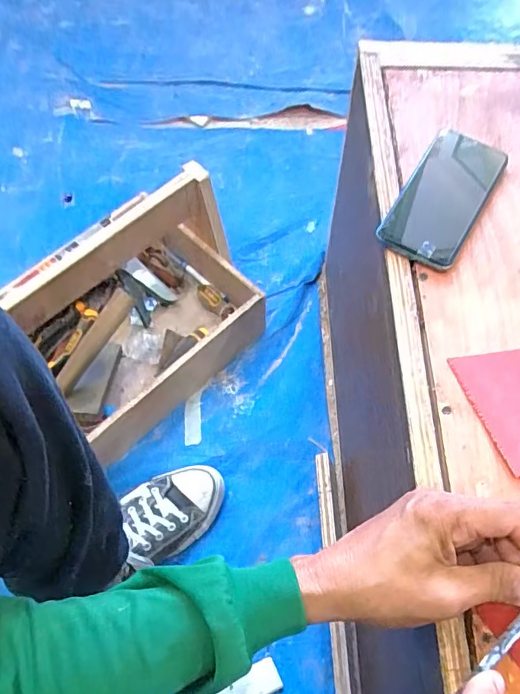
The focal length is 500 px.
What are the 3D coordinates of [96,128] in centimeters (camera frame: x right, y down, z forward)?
(-29.1, -36.2, 107.1)

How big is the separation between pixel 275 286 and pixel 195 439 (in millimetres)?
304

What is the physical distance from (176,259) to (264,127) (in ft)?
1.182

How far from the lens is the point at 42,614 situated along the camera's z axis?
0.288 meters

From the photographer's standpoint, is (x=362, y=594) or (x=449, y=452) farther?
(x=449, y=452)

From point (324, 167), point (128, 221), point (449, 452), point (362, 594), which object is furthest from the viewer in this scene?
point (324, 167)

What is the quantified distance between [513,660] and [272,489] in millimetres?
437

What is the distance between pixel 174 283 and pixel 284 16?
0.666 meters

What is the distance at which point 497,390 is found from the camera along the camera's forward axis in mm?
397

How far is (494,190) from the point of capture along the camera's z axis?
0.511 metres

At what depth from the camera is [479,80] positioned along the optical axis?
59.2 centimetres

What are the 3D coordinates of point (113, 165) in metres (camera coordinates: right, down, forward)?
(-0.254, -0.288, 1.017)

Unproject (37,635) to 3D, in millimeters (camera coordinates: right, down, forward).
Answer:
(-137, 177, 275)

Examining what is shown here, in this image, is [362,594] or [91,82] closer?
[362,594]

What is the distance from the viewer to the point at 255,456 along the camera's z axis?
713 millimetres

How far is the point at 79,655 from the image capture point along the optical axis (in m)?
0.266

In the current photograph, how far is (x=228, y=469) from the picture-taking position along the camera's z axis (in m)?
0.705

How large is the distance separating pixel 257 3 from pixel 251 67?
6.72 inches

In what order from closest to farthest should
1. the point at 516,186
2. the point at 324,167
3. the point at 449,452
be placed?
the point at 449,452 < the point at 516,186 < the point at 324,167

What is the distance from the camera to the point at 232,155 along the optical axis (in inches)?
40.40

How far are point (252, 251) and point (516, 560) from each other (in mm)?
711

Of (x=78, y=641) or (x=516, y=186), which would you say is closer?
(x=78, y=641)

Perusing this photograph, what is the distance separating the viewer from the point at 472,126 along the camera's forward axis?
549mm
